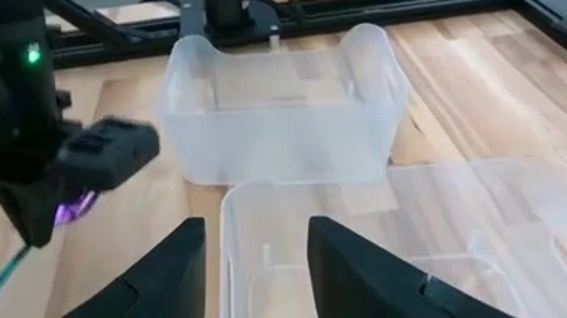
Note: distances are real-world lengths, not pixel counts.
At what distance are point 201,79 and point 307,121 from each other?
172 millimetres

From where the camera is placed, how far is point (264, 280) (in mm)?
354

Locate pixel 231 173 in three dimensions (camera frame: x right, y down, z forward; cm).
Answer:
(-4.8, 1.3, 42.9)

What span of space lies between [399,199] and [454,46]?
28.1 centimetres

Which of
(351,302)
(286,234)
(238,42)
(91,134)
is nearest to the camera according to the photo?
(351,302)

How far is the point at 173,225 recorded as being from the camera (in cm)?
39.5

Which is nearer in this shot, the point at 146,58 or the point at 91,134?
the point at 91,134

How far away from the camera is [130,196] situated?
0.421 meters

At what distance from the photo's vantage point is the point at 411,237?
38.5 centimetres

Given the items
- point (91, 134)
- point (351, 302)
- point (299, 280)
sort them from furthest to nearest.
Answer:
point (299, 280) → point (91, 134) → point (351, 302)

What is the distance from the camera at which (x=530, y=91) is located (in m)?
0.534

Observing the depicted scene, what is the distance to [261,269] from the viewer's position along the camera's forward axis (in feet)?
1.183

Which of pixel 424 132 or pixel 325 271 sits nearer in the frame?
pixel 325 271

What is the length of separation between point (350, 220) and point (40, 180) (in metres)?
0.237

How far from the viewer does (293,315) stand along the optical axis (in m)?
0.331

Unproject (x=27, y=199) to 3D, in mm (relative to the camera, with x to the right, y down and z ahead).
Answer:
(-159, 26, 281)

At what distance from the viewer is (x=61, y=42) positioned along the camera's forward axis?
24.36 inches

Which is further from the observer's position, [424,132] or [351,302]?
[424,132]

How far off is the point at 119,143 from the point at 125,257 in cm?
15.2

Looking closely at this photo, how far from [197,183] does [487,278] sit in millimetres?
240

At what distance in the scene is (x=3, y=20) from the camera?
0.747ft

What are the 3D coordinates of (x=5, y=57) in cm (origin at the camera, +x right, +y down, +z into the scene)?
(-14.5, -5.3, 23.3)

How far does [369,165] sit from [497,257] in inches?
4.76
